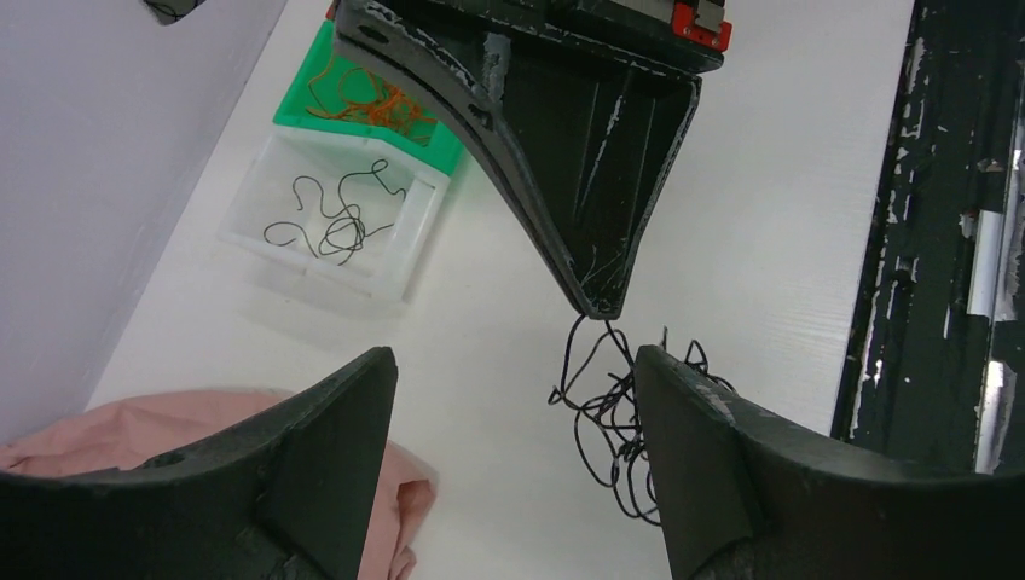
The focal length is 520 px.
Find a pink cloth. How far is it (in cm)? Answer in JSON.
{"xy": [137, 428], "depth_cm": 49.8}
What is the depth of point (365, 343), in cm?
46.7
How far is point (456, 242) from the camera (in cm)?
46.5
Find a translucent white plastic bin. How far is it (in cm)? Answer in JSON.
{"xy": [303, 154], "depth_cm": 50.0}
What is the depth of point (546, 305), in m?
0.414
